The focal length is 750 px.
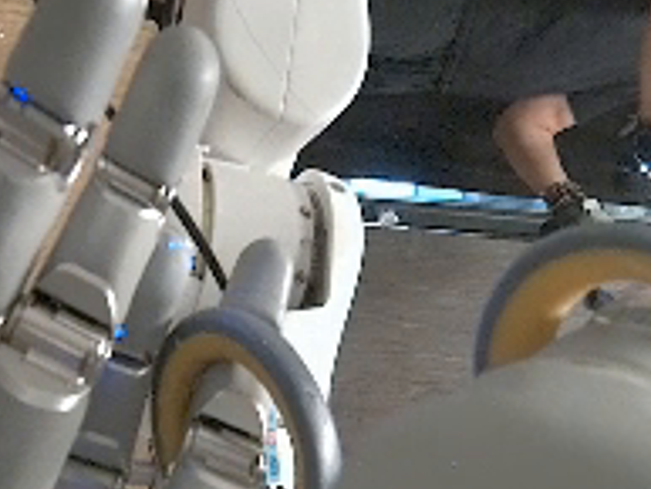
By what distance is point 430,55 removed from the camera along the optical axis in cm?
158.9

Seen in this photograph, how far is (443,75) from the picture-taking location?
1.605m

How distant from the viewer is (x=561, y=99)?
1.628 metres

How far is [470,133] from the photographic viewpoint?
6.527 ft

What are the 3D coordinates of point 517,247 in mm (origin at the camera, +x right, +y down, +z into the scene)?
(482, 25, 2125)

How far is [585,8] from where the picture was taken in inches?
62.40

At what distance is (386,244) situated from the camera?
2156 millimetres

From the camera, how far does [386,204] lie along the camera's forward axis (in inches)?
85.64

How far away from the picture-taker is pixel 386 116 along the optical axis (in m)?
1.978

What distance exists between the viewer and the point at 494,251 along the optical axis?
84.17 inches
